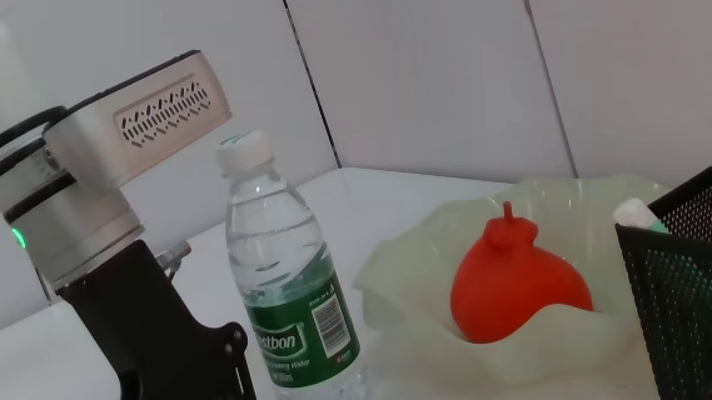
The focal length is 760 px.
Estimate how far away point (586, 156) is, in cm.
68.7
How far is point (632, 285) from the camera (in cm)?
34.0
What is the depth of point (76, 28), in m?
0.885
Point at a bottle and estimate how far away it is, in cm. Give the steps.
Position in the image: (288, 278)
Edges: (238, 287), (330, 256)
Apparent size = sqrt((330 - 238)**2 + (287 - 256)**2) = 97 px
Real size ~ 5.9 cm
Depth = focal length * real size / apparent size = 760 * 5.9 / 97 = 46.2 cm
